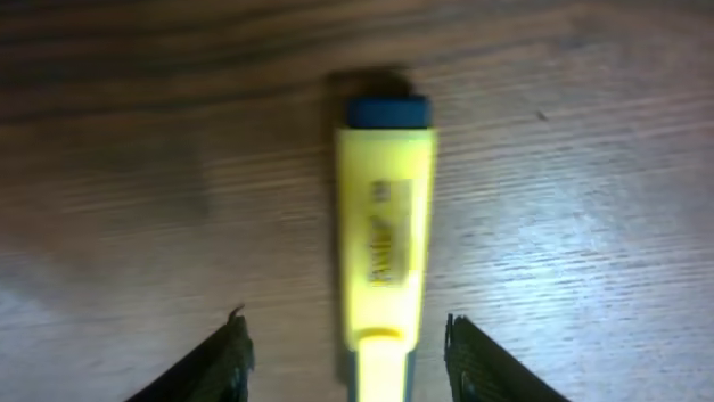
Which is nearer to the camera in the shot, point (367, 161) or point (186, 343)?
point (367, 161)

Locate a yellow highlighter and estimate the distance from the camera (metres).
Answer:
(382, 247), 0.109 metres

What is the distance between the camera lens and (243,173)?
116mm

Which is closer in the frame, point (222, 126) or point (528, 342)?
point (222, 126)

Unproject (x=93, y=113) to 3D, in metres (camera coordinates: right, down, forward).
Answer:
(-0.079, -0.026, 0.109)

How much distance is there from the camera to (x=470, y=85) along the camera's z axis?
0.11 metres

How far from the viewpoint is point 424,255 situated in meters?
0.13

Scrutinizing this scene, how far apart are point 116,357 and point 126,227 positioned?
0.06 meters

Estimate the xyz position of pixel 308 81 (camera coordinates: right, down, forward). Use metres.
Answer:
(-0.014, -0.034, 0.106)

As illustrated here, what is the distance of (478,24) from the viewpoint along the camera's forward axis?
100 mm

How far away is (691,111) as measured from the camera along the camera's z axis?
0.356 ft

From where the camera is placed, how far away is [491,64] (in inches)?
4.10

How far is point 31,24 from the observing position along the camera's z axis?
0.329ft

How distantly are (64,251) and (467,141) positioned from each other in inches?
5.54

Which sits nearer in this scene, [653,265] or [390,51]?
[390,51]

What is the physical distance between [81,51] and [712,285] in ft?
0.71

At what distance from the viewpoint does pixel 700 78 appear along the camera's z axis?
105 millimetres

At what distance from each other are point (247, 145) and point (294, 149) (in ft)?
0.05
